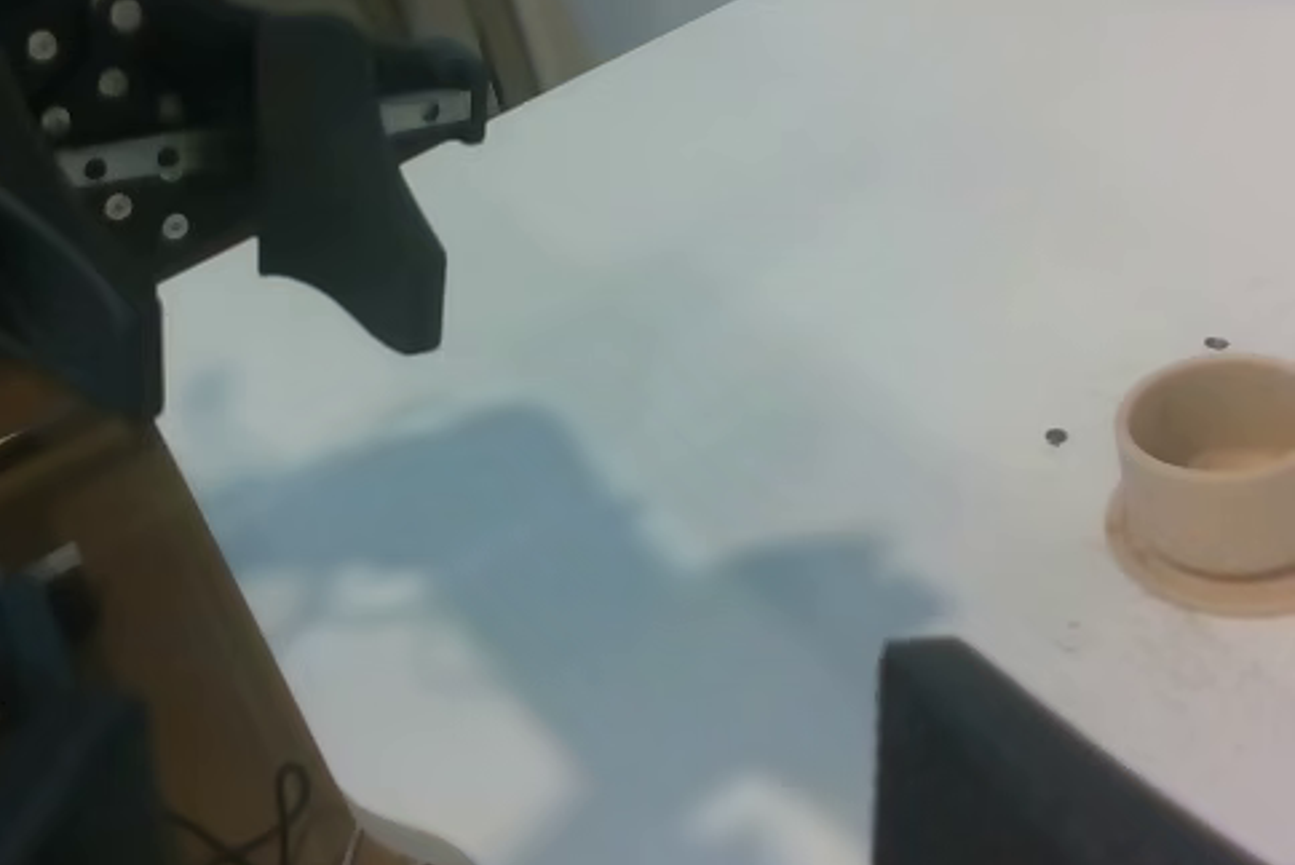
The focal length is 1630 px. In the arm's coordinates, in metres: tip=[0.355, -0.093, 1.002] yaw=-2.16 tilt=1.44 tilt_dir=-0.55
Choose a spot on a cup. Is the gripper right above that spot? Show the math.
Cup: pixel (1213, 451)
Spot straight below the gripper: below the image
Error right in the image: about 0.169 m
Error up in the image: about 0.287 m
Image right, in the arm's axes = (cos(yaw), sin(yaw)) = (cos(-2.16), sin(-2.16)) = (-0.556, -0.831)
Image up, in the arm's axes = (-sin(yaw), cos(yaw)) = (0.831, -0.556)
Move = error right * image right + error up * image up = 0.169 * (-0.556, -0.831) + 0.287 * (0.831, -0.556) = (0.145, -0.300) m
Goal = tip + move = (0.355, -0.093) + (0.145, -0.300) = (0.500, -0.393) m
Distance to move = sqrt(0.145^2 + (-0.300)^2) = 0.333 m
Lined up (within 0.02 m)? 0.333 >= 0.02, so no
